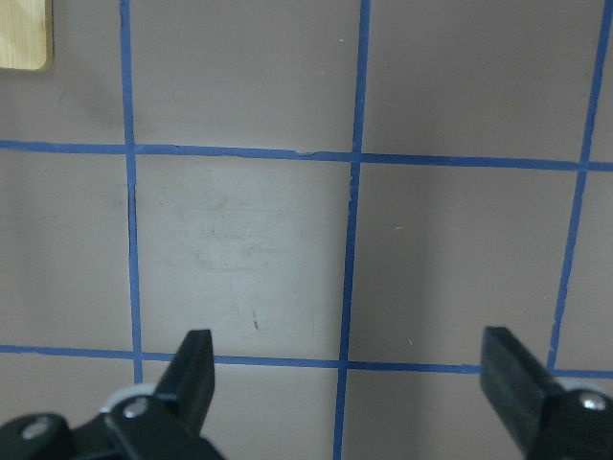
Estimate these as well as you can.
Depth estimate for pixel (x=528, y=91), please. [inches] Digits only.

17.9

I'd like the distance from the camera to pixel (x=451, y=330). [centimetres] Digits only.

50.8

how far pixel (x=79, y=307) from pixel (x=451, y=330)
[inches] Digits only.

16.6

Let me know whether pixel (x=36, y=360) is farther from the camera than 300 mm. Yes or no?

Yes

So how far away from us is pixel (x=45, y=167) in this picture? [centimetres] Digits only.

47.4

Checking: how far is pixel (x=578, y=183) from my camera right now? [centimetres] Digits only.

47.2

